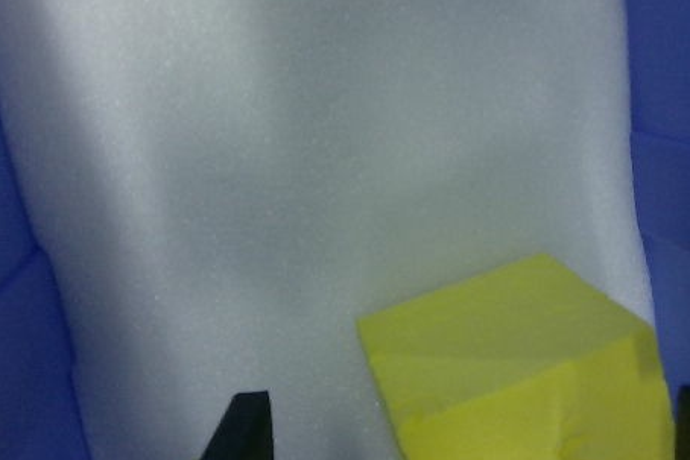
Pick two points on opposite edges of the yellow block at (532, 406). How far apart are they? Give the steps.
Physical span ≈ 6.2 cm
Endpoints: (397, 437), (663, 377)
Span in pixels = √((663 - 397)² + (437 - 377)²) = 273 px
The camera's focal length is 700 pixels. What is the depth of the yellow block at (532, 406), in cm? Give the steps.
Depth = focal length · physical span / span in pixels = 700 · 6.2 / 273 = 15.9 cm
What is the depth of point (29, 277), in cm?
17.4
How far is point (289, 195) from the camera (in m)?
0.198
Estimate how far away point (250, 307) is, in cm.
20.0
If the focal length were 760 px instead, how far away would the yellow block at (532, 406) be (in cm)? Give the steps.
Depth = focal length · physical span / span in pixels = 760 · 6.2 / 273 = 17.3 cm
